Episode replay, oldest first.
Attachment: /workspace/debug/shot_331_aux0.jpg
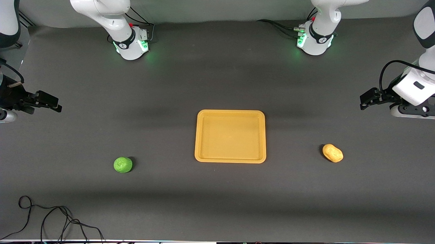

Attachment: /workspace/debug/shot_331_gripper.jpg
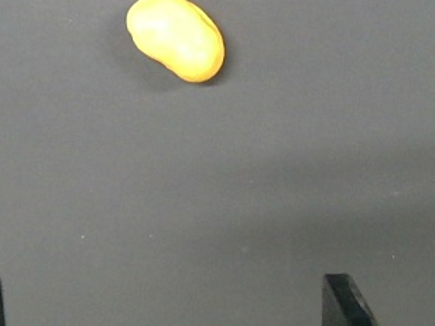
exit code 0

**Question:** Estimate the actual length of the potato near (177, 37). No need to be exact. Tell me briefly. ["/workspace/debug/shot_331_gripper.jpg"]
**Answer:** 9 cm or so.

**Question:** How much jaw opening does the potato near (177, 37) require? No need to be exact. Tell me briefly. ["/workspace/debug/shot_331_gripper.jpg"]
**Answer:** Approximately 6 cm.

